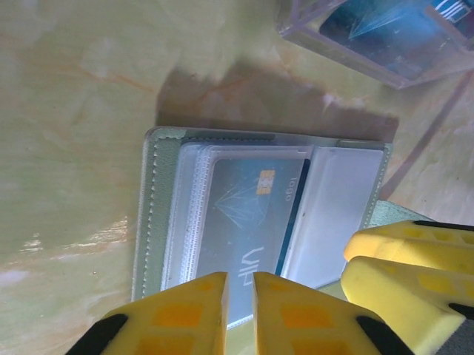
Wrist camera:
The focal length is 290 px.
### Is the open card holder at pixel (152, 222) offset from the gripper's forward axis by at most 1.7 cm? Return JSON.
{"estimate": false}

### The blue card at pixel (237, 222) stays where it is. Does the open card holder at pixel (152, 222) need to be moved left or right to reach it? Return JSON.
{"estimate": "right"}

